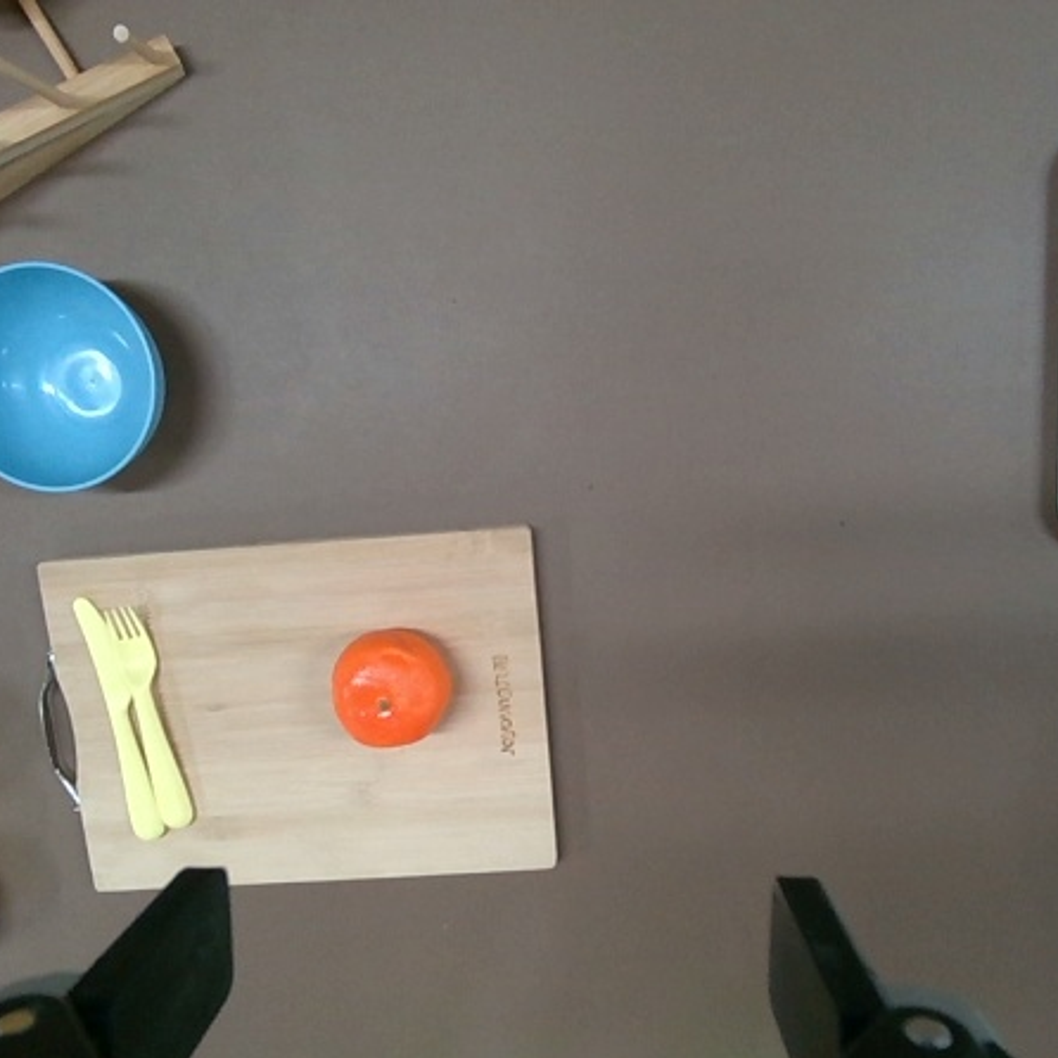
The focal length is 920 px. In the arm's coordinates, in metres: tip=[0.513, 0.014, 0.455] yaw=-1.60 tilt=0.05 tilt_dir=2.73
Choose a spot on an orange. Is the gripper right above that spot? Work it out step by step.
Orange: at (392, 677)
Going straight down, the gripper lands at: (559, 578)
Gap right in the image ~ -0.100 m
Gap up in the image ~ -0.049 m
Image right, in the arm's axes = (cos(yaw), sin(yaw)) = (cos(-1.60), sin(-1.60)) = (-0.029, -1.000)
Image up, in the arm's axes = (-sin(yaw), cos(yaw)) = (1.000, -0.029)
Move = gap right * image right + gap up * image up = -0.100 * (-0.029, -1.000) + (-0.049) * (1.000, -0.029) = (-0.046, 0.101) m
New position = tip + move = (0.513, 0.014) + (-0.046, 0.101) = (0.467, 0.115) m
Distance to move = sqrt((-0.046)**2 + 0.101**2) = 0.111 m
Lined up (within 0.02 m)? 0.111 >= 0.02, so no
